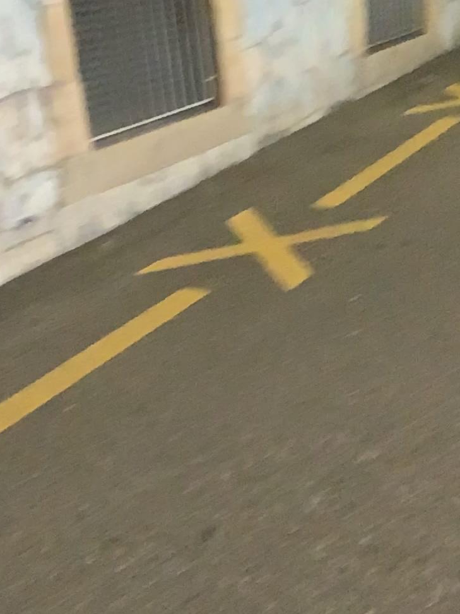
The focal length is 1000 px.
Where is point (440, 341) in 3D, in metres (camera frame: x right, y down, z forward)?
(0.72, 0.12, 3.43)

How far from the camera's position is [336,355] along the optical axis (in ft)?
11.2

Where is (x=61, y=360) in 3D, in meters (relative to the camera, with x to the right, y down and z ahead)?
(-0.61, 0.19, 3.65)

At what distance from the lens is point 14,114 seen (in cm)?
447

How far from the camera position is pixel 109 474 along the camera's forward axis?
9.31 feet

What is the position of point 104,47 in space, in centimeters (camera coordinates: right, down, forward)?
(-61, -126, 487)

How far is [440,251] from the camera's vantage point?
4.25 m

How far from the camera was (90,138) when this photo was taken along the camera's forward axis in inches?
191

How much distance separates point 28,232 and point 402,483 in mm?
2521

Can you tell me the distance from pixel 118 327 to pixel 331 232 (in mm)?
1266

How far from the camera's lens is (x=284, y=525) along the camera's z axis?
2497 mm

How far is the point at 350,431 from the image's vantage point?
2.92 meters

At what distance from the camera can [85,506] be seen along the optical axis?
8.80 feet

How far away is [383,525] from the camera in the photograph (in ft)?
8.11
